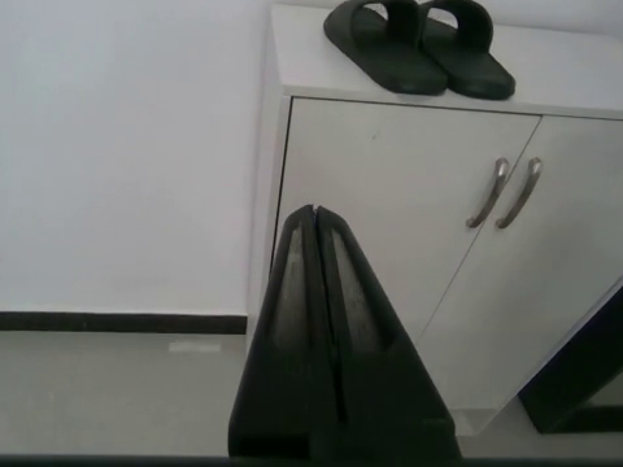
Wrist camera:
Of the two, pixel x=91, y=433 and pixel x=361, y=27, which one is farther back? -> Pixel x=91, y=433, it's more distant.
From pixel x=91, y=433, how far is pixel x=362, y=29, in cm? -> About 81.5cm.
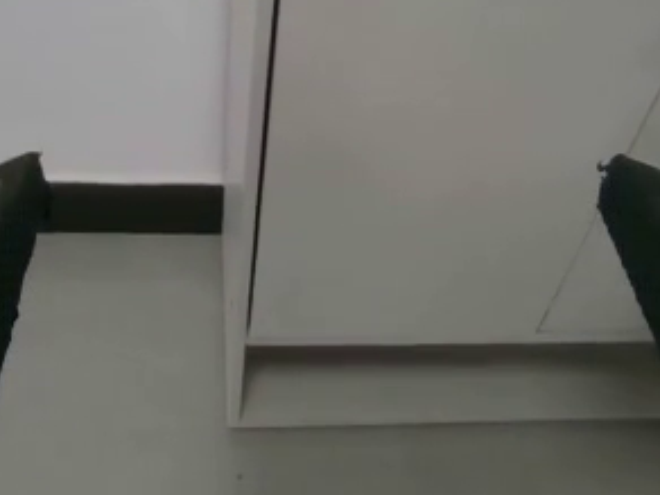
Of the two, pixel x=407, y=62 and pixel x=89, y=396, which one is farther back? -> Pixel x=89, y=396, it's more distant.
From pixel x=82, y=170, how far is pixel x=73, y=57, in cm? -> About 12.6cm.
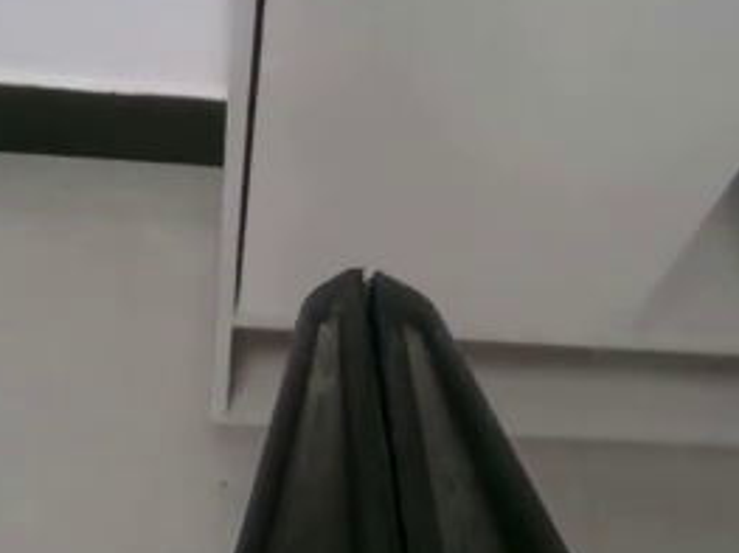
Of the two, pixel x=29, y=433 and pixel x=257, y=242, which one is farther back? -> Pixel x=29, y=433, it's more distant.
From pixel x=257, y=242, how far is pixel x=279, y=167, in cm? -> About 5.2cm.
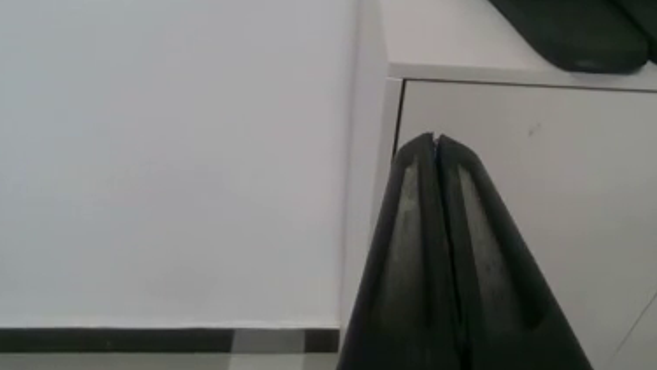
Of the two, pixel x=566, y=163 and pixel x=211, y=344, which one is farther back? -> Pixel x=211, y=344, it's more distant.
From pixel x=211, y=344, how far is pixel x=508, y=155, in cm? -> About 71.6cm.
